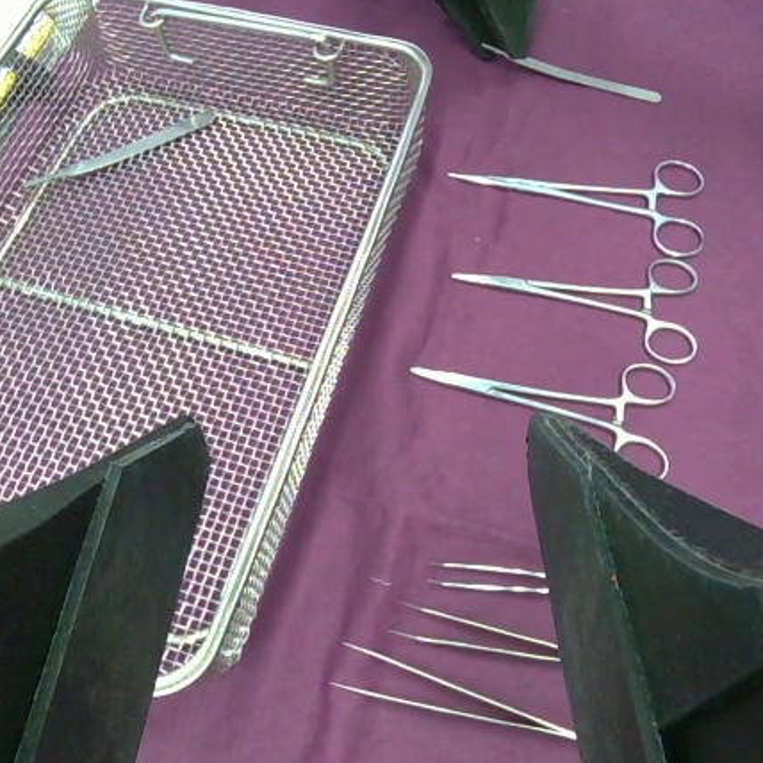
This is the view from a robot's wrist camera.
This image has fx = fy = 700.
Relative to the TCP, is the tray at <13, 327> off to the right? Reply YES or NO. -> NO
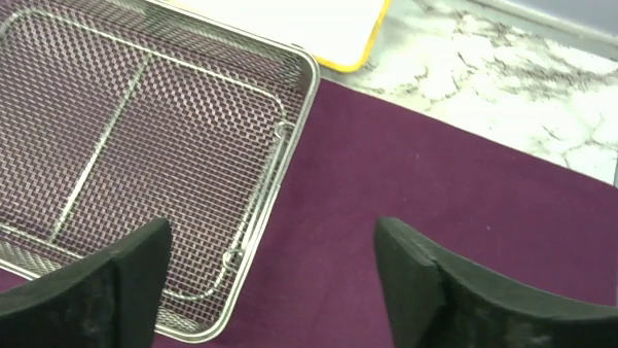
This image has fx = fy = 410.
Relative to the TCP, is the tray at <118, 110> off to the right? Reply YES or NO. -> NO
